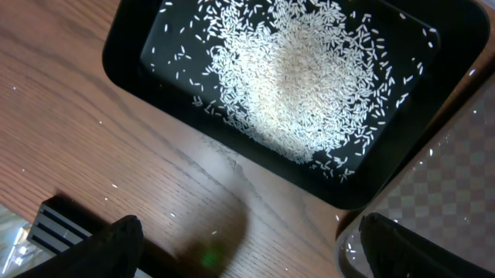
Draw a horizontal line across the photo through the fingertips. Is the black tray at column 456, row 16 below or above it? above
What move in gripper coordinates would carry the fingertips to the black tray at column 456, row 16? right 6.3 in, up 2.9 in and forward 5.7 in
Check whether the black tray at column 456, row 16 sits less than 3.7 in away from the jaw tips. no
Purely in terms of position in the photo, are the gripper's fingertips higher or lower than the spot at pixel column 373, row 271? higher
